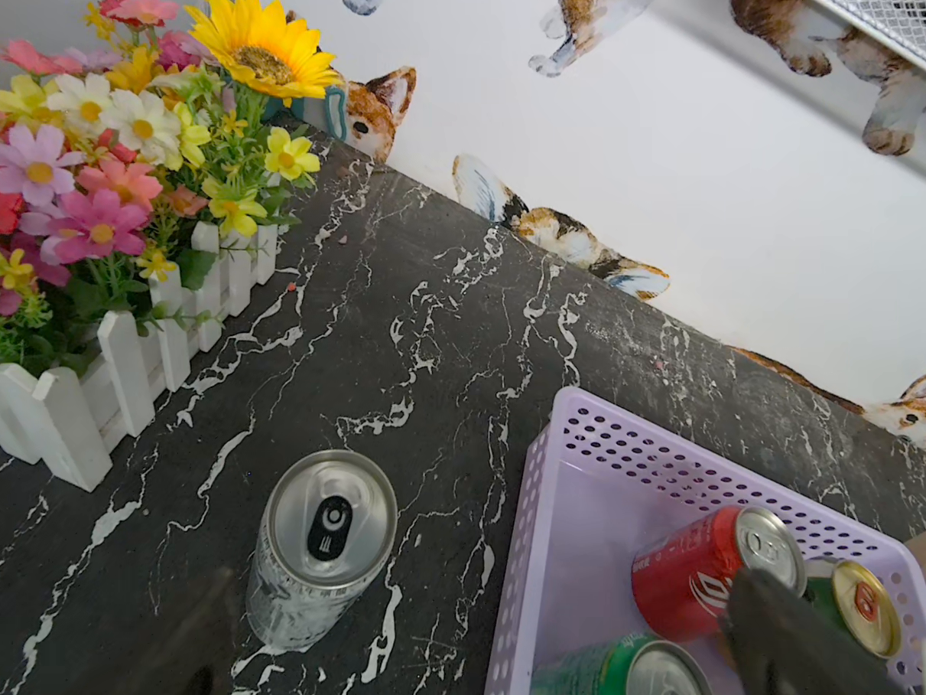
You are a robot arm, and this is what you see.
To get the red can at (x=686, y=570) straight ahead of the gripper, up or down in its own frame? In the end effector's frame, the vertical direction toward the red can at (x=686, y=570) is down.
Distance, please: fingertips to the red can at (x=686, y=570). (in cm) About 31.7 centimeters.
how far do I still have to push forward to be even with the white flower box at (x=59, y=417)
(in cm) I'd say 13.6 centimeters.
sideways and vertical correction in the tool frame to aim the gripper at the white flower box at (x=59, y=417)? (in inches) It's 8.2 inches to the left and 2.7 inches down in the gripper's frame.
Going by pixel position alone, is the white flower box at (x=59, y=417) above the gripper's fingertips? Yes.
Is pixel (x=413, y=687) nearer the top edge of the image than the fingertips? No.
